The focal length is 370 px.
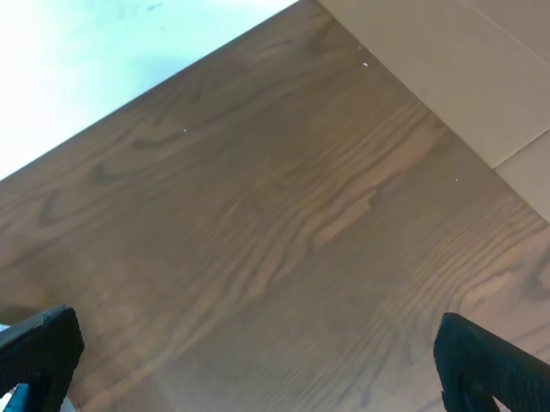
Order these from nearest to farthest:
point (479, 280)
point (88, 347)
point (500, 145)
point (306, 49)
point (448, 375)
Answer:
1. point (448, 375)
2. point (88, 347)
3. point (479, 280)
4. point (500, 145)
5. point (306, 49)

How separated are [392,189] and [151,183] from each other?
0.34 meters

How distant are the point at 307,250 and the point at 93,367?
0.31 m

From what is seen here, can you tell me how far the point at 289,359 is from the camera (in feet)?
1.51

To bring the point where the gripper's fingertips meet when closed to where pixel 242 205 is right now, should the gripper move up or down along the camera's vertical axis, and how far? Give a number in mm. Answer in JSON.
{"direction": "up", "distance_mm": 35}

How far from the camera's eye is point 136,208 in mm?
513

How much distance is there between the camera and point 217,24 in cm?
59.6

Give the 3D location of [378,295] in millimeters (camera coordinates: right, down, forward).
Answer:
(133, 116, 488)

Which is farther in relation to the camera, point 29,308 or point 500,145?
point 500,145

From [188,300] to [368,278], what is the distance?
0.24 metres

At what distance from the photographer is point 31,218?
504 mm

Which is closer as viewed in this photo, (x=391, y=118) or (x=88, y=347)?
(x=88, y=347)

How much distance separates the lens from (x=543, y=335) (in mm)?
479

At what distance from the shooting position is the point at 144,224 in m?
0.51

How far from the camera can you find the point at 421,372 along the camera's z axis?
0.46m

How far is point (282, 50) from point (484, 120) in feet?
1.07

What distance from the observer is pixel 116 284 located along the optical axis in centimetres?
48.0

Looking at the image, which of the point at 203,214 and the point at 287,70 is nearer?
the point at 203,214

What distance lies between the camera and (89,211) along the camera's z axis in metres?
0.51

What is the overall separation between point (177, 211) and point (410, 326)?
1.122ft

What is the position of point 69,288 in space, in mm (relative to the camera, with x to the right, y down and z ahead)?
(-273, 110, 476)

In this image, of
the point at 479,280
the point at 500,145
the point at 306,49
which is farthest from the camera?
the point at 306,49

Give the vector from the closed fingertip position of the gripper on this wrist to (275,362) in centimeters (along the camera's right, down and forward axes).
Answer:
(0.6, 15.8, 36.3)

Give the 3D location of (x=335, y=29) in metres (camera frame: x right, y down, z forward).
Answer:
(0.099, -0.295, 0.622)

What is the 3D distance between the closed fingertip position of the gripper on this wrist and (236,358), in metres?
0.40

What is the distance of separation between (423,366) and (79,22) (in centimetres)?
65.7

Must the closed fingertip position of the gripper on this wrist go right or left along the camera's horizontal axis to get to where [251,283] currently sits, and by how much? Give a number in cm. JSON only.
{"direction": "left", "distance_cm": 2.5}
